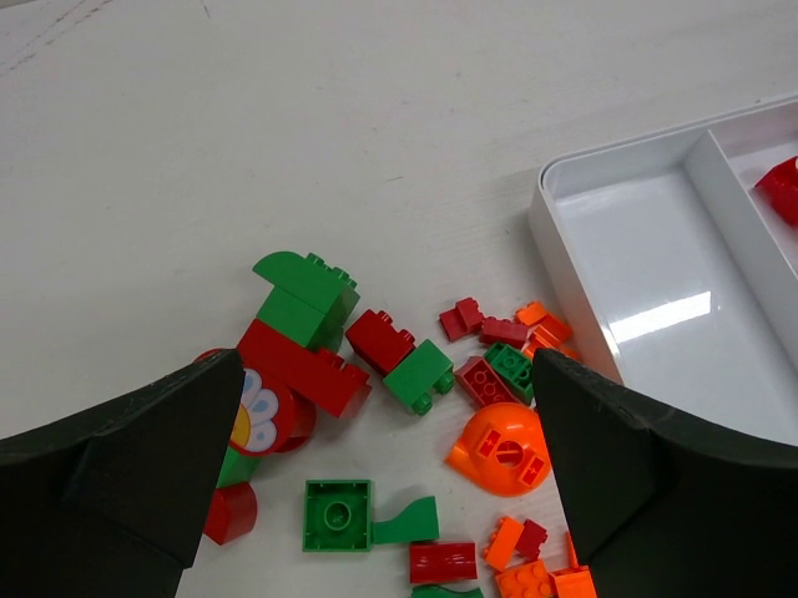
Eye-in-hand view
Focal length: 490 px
1. Is the tool tip left of the small green square brick at (301,323)? (yes/no)
No.
2. Determine if the end effector, advanced 100 millimeters along its pointing direction, would still be short of the small green square brick at (301,323). (yes/no)
No.
3. Looking at the gripper, is the green lego at (337,503) off to its left or its right?
Left.
